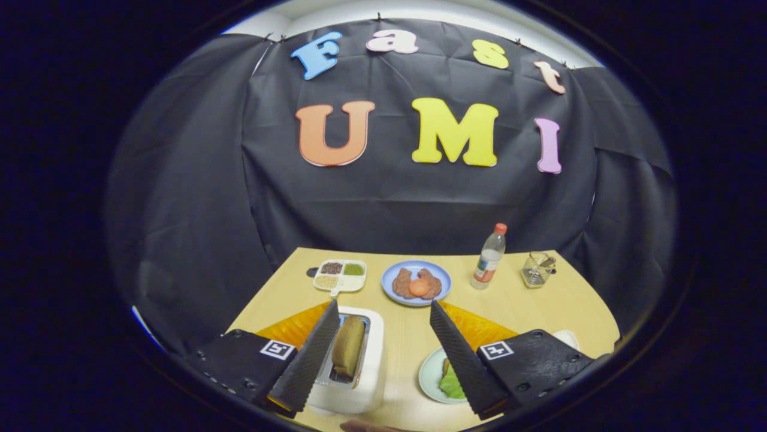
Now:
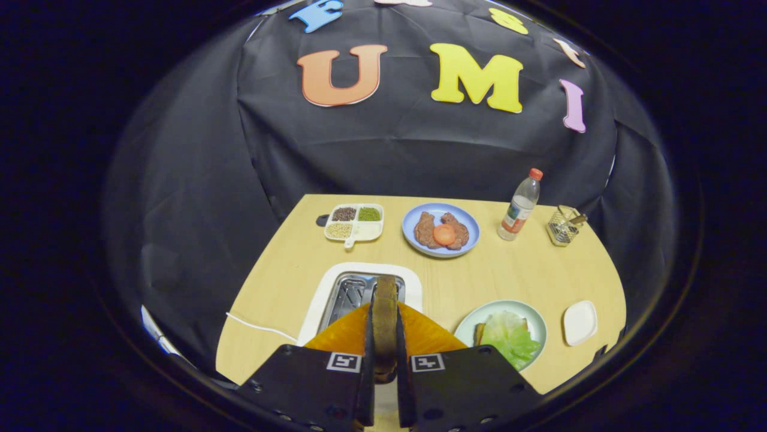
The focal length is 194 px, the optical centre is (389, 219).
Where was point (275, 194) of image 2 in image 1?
[271, 242]
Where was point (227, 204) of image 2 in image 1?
[226, 245]
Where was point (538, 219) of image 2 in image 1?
[513, 266]
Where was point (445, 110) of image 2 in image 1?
[425, 170]
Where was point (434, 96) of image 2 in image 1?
[414, 157]
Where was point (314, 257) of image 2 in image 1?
[303, 302]
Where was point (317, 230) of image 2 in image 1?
[306, 280]
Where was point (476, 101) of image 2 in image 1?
[452, 159]
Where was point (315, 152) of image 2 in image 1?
[308, 209]
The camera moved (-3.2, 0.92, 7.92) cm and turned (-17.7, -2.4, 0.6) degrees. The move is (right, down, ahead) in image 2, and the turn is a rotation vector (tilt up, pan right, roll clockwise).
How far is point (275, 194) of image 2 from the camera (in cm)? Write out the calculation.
In image 1: (271, 242)
Lens distortion: too large to triangulate
Depth ≈ 73.5 cm
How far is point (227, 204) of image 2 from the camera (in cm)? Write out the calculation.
In image 1: (226, 245)
Lens distortion: too large to triangulate
Depth ≈ 51.9 cm
